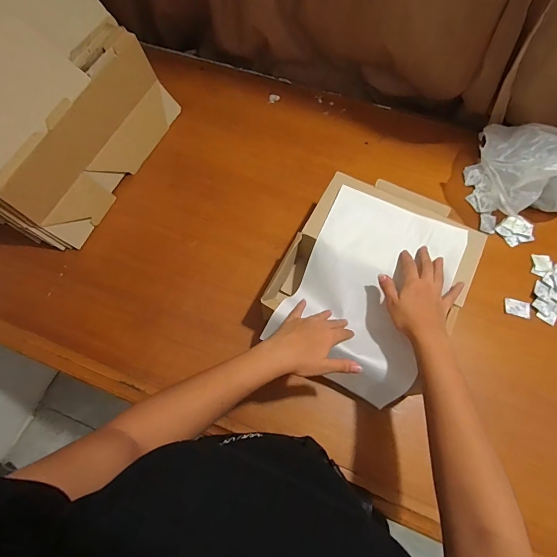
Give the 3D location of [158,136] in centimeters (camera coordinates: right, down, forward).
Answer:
(-27.3, -32.4, 77.9)

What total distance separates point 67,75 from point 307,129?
0.482 metres

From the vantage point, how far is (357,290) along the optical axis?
21.82 inches

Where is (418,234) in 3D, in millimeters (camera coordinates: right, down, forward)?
(226, -71, 562)

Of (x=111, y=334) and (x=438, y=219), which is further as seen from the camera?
(x=111, y=334)

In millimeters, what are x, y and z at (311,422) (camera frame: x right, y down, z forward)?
(52, 229, 559)

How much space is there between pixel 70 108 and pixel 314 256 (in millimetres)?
509

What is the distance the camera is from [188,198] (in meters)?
0.717

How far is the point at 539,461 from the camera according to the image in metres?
0.538

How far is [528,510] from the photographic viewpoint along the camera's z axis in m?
0.523

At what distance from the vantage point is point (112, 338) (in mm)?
629

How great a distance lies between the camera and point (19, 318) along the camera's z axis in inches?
25.28

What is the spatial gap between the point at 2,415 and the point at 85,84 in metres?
0.973

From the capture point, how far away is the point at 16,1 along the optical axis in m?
0.560

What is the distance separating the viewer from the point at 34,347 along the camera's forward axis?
2.031 feet

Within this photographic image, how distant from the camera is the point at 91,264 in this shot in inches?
26.61

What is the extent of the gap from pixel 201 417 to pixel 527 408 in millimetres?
517

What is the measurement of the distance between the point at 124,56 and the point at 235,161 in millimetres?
289

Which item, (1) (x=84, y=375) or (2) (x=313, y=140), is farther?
(2) (x=313, y=140)

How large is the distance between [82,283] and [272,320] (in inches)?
15.75

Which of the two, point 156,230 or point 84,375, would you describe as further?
point 156,230

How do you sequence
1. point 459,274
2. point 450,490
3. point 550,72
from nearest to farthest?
point 450,490 < point 459,274 < point 550,72

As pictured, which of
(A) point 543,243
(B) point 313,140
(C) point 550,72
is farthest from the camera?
(B) point 313,140
